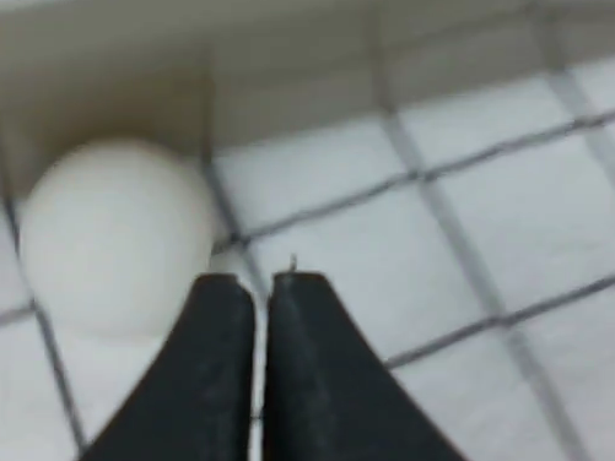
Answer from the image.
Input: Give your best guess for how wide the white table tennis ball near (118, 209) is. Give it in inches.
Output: 1.6in.
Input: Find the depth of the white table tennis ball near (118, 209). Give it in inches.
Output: 8.8in.
